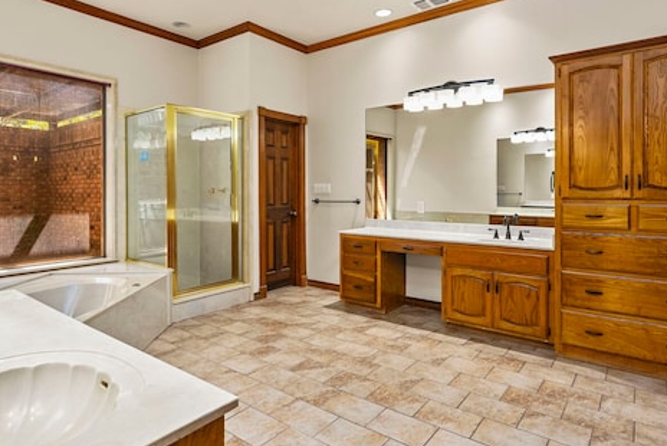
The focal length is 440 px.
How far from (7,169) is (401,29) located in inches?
152

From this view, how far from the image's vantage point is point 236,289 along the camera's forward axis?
14.9 feet

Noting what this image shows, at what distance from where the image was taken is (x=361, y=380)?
9.21 ft

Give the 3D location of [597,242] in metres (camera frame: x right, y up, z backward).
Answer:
(1.73, -0.12, -2.95)

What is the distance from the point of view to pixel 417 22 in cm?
424

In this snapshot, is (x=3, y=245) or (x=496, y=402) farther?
(x=3, y=245)

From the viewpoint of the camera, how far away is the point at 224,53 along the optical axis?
4.70 metres

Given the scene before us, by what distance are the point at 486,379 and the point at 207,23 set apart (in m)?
4.11

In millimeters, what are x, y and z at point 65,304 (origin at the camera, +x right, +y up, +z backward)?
(-2164, -648, -3514)

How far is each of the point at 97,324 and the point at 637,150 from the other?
12.0 ft

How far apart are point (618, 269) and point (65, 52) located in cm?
471

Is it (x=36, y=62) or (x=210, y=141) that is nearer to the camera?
(x=36, y=62)

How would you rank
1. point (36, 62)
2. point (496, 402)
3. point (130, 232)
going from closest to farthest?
point (496, 402) < point (36, 62) < point (130, 232)

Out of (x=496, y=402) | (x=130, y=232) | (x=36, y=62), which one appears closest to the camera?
(x=496, y=402)

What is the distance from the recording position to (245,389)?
267cm

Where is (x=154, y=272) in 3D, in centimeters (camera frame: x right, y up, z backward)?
(-157, -43, -382)

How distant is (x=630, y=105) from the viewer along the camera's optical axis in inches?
110

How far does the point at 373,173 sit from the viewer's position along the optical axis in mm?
4744

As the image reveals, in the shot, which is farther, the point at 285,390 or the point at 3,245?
the point at 3,245

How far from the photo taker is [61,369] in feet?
3.97

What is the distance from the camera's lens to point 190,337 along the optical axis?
11.7ft

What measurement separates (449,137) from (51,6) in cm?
382

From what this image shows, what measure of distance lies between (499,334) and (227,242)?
2.79 metres
